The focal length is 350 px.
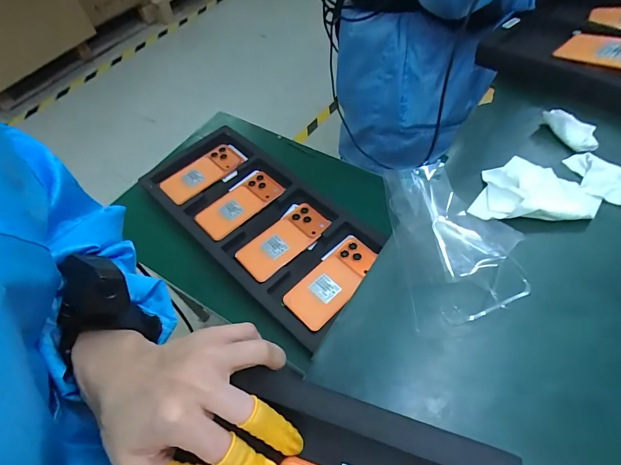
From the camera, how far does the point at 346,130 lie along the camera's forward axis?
2.775ft

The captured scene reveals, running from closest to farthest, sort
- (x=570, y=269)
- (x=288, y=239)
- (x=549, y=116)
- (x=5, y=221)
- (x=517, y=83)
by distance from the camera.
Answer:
1. (x=5, y=221)
2. (x=570, y=269)
3. (x=549, y=116)
4. (x=517, y=83)
5. (x=288, y=239)

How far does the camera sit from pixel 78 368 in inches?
9.48

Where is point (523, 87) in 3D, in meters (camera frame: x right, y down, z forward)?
(0.264, -0.180, 0.430)

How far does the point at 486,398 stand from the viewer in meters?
0.257

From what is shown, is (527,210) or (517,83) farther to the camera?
(517,83)

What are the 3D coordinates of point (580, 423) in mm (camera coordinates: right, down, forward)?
(189, 134, 243)

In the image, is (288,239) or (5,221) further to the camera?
(288,239)

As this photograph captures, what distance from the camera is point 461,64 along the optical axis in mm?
581

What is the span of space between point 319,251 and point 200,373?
38.4 cm

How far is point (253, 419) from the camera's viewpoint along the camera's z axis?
0.683 feet

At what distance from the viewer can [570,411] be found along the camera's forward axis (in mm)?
248

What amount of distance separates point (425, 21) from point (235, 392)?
23.39 inches

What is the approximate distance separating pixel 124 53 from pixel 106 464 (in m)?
1.829

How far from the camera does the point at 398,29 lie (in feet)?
1.966

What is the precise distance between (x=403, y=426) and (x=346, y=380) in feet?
0.190

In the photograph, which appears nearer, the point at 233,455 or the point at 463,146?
the point at 233,455

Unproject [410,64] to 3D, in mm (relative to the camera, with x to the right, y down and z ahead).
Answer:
(178, -302, 621)

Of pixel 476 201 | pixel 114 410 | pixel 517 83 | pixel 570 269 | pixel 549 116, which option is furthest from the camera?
pixel 517 83

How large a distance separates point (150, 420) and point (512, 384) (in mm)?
250

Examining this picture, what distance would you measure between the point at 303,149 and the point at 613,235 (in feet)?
1.812

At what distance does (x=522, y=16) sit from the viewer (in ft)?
1.527

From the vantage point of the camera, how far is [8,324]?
180 mm
